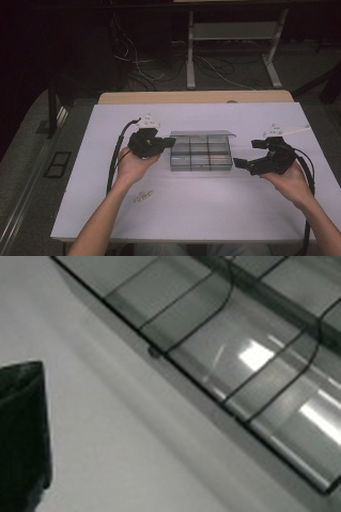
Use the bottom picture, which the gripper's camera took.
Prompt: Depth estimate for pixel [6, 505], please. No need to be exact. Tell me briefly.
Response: About 80 millimetres from the camera.

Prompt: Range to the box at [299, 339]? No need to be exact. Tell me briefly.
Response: 243 millimetres from the camera.

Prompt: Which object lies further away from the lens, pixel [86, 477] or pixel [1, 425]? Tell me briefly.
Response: pixel [86, 477]

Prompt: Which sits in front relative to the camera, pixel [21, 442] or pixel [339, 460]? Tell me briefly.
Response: Closer: pixel [21, 442]

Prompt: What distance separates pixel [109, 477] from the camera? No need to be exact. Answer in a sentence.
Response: Its depth is about 245 millimetres.

